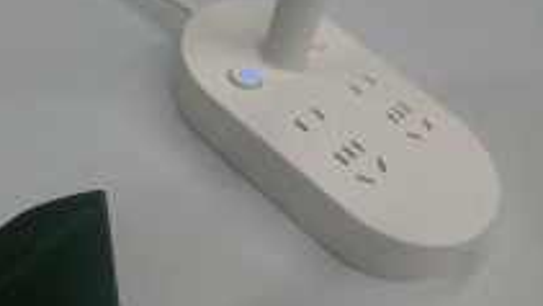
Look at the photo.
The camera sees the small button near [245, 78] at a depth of 10.4 inches.
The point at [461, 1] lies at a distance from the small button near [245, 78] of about 9.6 inches.
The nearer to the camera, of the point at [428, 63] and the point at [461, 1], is the point at [428, 63].
